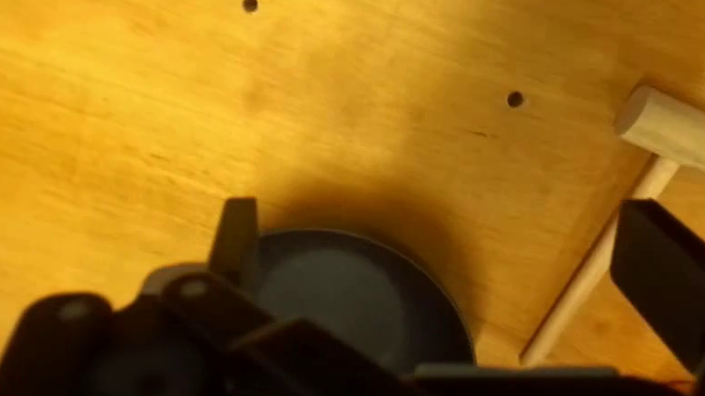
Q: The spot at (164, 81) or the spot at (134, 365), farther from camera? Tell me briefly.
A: That would be the spot at (164, 81).
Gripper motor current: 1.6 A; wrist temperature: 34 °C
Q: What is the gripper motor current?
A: The gripper motor current is 1.6 A.
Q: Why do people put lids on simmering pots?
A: A lid keeps heat and moisture in, so food cooks with less energy.
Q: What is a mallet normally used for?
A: Striking or tapping things
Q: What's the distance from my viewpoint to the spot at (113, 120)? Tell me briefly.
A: Close to 0.401 m.
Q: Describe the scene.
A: A wooden surface with a few small dark holes is seen from a wrist or gripper camera. A dark round dish sits near the bottom, partly hidden by dark gripper parts, and a light wooden mallet lies on the right.
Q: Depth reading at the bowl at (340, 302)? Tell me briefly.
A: The bowl at (340, 302) sits about 0.421 m away.
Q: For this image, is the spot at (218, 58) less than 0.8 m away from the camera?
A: Yep
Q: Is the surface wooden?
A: Yes, it looks wooden.
